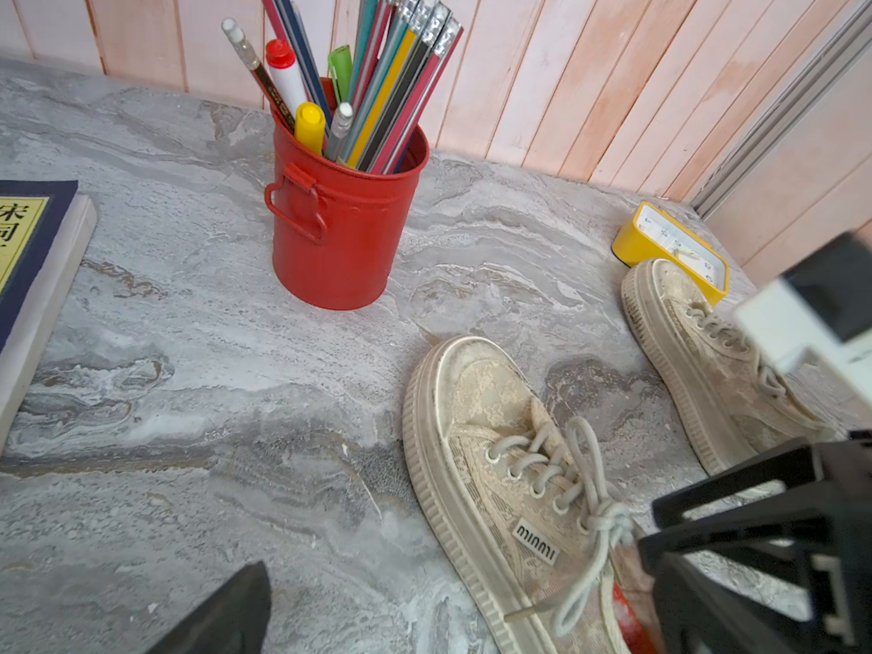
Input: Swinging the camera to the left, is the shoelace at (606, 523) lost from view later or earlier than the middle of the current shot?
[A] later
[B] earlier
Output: [B] earlier
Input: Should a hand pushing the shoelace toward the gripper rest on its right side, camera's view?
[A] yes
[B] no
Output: [A] yes
